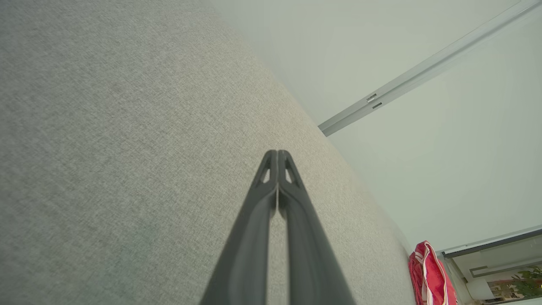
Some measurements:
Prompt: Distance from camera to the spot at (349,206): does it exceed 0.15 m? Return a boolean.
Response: True

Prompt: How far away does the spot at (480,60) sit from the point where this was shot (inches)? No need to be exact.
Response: ~24 in.

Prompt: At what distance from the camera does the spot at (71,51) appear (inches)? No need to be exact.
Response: ~6 in.

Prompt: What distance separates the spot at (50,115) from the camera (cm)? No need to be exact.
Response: ~13 cm.

